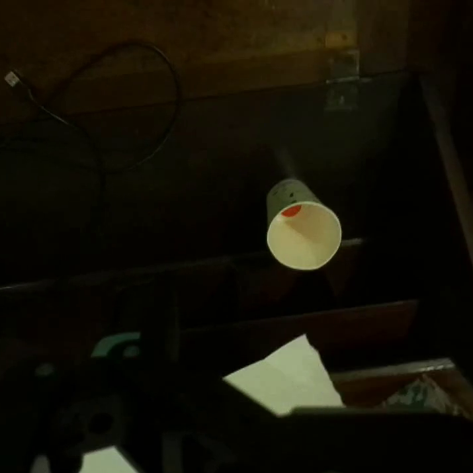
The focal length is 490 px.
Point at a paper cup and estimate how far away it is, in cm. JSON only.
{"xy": [304, 225], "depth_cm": 63.6}
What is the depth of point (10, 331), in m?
0.644
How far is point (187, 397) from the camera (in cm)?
9.1
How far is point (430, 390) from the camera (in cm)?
45.5
